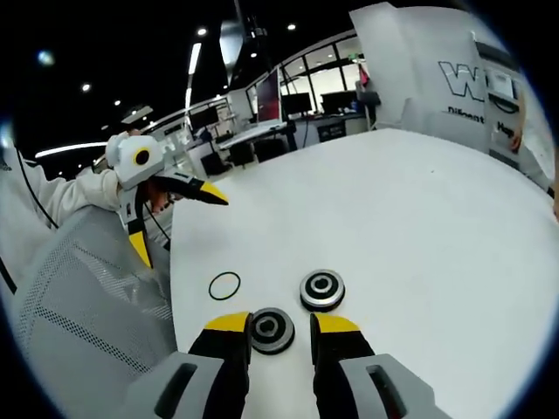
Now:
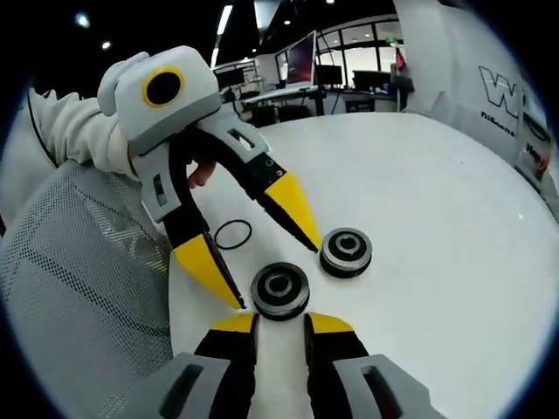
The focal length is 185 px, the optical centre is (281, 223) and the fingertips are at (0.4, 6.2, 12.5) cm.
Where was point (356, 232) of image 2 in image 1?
[329, 272]
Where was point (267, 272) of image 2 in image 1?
[257, 317]
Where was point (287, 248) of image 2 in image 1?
[272, 292]
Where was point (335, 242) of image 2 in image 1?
[310, 284]
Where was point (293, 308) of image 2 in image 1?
[281, 344]
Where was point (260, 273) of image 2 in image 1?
[251, 318]
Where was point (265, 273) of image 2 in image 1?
[254, 318]
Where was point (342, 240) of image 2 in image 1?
[316, 282]
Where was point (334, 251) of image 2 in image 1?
[311, 293]
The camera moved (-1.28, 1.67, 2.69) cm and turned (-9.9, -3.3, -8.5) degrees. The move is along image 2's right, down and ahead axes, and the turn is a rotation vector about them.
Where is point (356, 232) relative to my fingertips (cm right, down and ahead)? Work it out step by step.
In image 1: (329, 272)
Lens distortion: too large to triangulate
Estimated depth ≈ 14.7 cm
Right of the camera ≈ 6.3 cm
Down from the camera ≈ 0.8 cm
Offset = (right, down, depth) − fingertips = (6.3, 0.8, 14.7) − (0.4, 6.2, 12.5) = (5.9, -5.4, 2.2) cm
Between the fingers? no
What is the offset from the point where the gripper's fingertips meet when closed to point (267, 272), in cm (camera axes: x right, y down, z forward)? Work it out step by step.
In image 1: (257, 317)
Lens distortion: small
Without the rotation = (257, 317) rotated by (9.9, 3.3, 8.5) degrees = (259, 276)
Disparity in x = 259 − 267 = -8 px, too small to triangulate
Estimated depth ≈ 13.2 cm
Right of the camera = (x − centre x) × depth ÷ focal length = (267 − 281) × 13.2 ÷ 185 = -1.0 cm
Down from the camera = (y − centre y) × depth ÷ focal length = (272 − 223) × 13.2 ÷ 185 = 3.5 cm
Offset = (right, down, depth) − fingertips = (-1.0, 3.5, 13.2) − (0.4, 6.2, 12.5) = (-1.4, -2.7, 0.7) cm
Between the fingers? no
